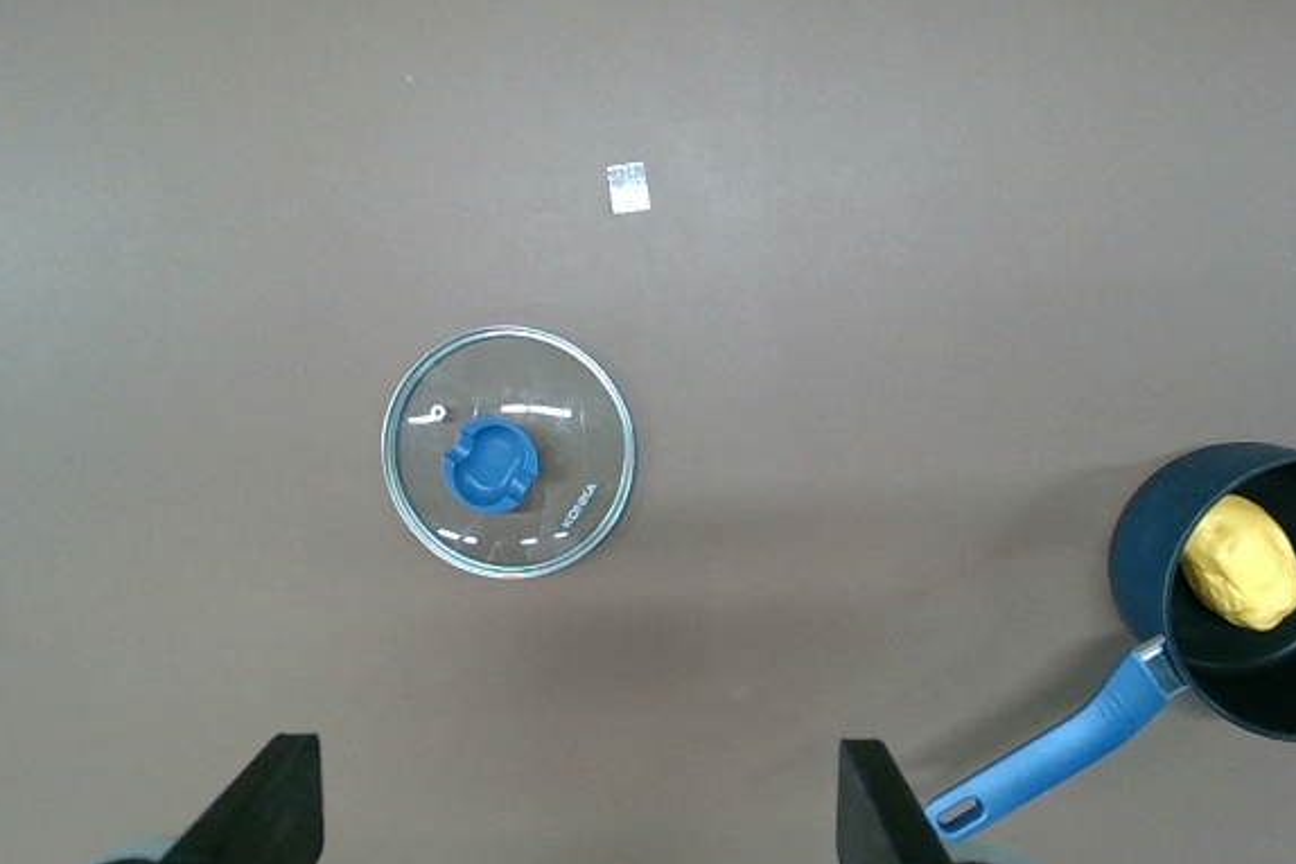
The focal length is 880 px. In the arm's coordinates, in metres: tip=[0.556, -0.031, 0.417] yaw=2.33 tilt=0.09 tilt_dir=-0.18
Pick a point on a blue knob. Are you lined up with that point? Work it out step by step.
Blue knob: at (488, 470)
Going straight down, the gripper lands at: (671, 426)
Gap right in the picture ~ -0.111 m
Gap up in the picture ~ -0.018 m
Picture right, in the arm's axes = (cos(yaw), sin(yaw)) = (cos(2.33), sin(2.33)) = (-0.688, 0.725)
Picture up, in the arm's axes = (-sin(yaw), cos(yaw)) = (-0.725, -0.688)
Move = gap right * picture right + gap up * picture up = -0.111 * (-0.688, 0.725) + (-0.018) * (-0.725, -0.688) = (0.089, -0.068) m
Target = tip + move = (0.556, -0.031) + (0.089, -0.068) = (0.645, -0.099) m
Length of the move = sqrt(0.089**2 + (-0.068)**2) = 0.112 m
Lined up (within 0.02 m)? 0.112 >= 0.02, so no
